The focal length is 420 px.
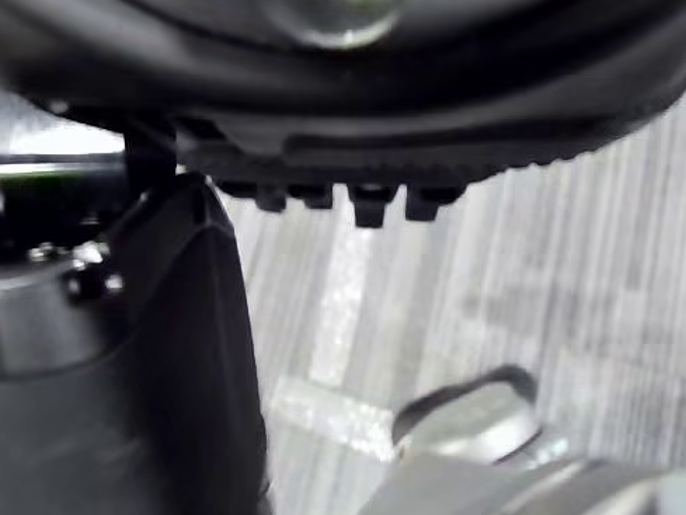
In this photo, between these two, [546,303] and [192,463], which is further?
[546,303]

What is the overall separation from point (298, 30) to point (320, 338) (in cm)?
53.2

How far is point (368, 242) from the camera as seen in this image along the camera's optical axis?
57.5 cm

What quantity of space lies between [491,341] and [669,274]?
0.730 feet

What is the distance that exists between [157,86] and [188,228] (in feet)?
0.069

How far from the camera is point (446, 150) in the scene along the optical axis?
0.065 meters

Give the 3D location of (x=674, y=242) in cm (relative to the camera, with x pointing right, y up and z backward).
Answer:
(39.6, 1.9, -53.5)

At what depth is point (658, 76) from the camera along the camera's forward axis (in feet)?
0.193

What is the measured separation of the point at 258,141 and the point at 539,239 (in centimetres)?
55.2

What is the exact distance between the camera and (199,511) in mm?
62

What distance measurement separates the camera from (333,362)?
553 millimetres

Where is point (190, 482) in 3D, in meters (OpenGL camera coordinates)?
(-0.022, -0.032, -0.060)

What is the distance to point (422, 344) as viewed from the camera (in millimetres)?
542

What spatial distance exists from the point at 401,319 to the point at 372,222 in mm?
457

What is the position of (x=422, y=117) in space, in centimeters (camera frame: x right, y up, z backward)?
(1.0, 1.8, -5.4)

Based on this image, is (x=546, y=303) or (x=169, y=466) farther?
(x=546, y=303)

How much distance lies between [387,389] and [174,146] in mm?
516

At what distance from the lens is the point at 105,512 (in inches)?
2.07

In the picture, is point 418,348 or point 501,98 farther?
point 418,348

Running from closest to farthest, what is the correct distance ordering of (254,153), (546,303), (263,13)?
(263,13)
(254,153)
(546,303)

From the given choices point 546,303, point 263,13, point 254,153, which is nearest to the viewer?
point 263,13

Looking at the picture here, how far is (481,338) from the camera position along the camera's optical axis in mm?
533

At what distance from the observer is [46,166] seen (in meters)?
0.052
